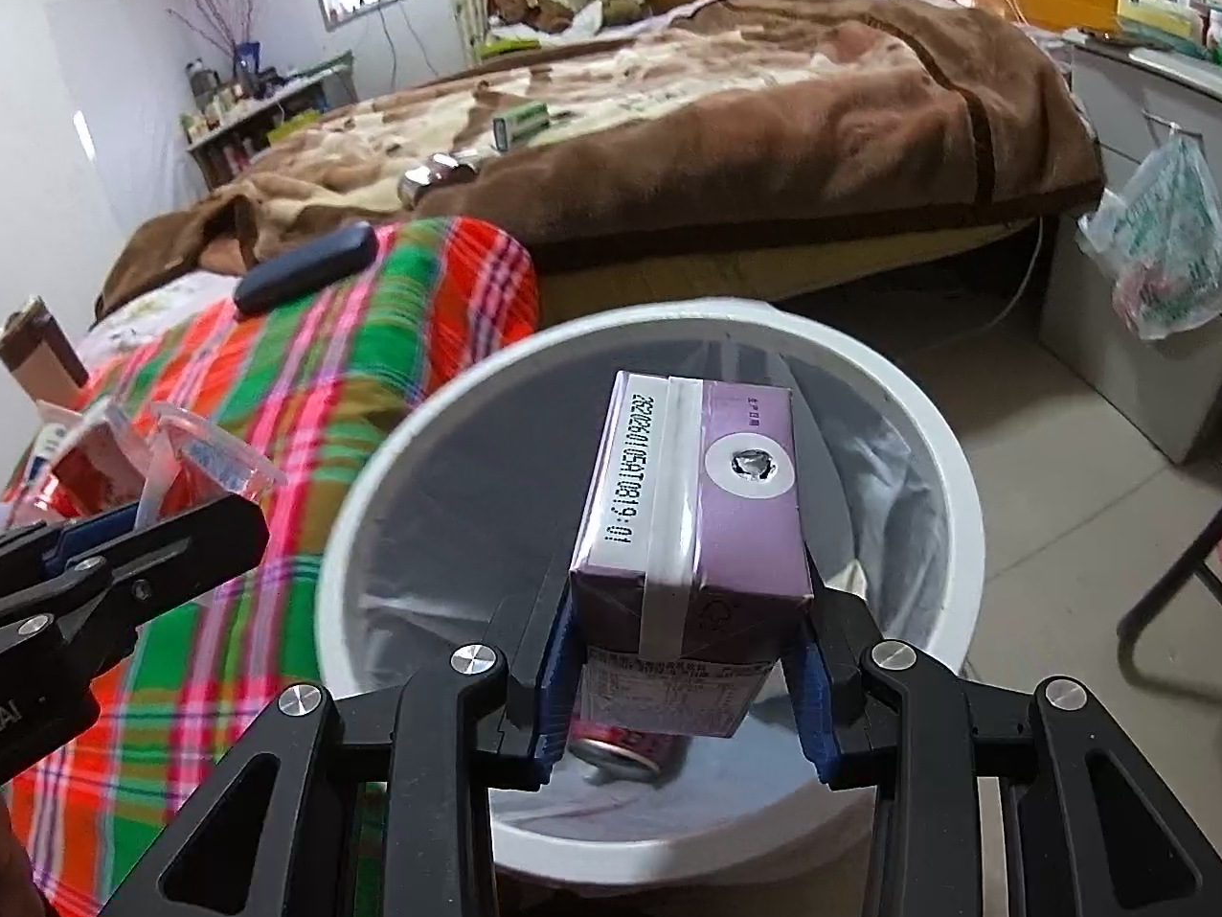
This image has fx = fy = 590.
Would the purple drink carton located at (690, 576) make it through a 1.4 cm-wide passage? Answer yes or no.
No.

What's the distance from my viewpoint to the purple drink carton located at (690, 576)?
About 8.0 cm.

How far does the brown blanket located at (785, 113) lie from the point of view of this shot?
About 65.4 cm.

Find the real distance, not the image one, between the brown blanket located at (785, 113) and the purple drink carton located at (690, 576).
About 69.9 cm.

